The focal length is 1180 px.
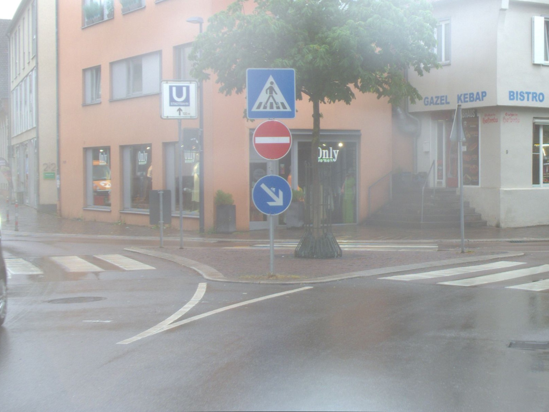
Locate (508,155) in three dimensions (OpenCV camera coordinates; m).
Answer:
(6.64, -1.44, 33.37)

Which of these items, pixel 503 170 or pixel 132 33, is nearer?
pixel 503 170

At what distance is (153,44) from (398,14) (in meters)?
18.4

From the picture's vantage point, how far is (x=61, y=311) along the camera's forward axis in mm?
13995

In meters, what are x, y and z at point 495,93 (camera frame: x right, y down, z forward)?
(6.26, -3.16, 33.23)

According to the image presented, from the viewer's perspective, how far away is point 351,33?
2020 centimetres

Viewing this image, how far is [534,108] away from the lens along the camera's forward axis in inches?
1327

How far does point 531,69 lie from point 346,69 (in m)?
13.1

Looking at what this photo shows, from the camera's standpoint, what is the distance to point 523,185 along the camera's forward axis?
1321 inches

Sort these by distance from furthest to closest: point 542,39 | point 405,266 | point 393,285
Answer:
point 542,39 > point 405,266 > point 393,285

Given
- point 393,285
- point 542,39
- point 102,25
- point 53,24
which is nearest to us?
point 393,285

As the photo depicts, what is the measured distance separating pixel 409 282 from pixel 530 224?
17150mm

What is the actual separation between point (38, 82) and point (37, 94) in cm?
226

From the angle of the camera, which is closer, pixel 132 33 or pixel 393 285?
pixel 393 285

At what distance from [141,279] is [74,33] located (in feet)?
95.7

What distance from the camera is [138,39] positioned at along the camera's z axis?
129 feet

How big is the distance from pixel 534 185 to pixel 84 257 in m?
15.5

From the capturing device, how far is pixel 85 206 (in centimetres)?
4466

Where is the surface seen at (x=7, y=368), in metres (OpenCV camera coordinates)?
(-2.22, 1.34, 9.78)

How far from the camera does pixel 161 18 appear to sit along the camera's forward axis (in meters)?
37.3

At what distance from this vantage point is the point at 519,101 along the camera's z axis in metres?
33.0

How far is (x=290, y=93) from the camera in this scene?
17371 millimetres

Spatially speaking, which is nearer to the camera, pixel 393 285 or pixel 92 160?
pixel 393 285
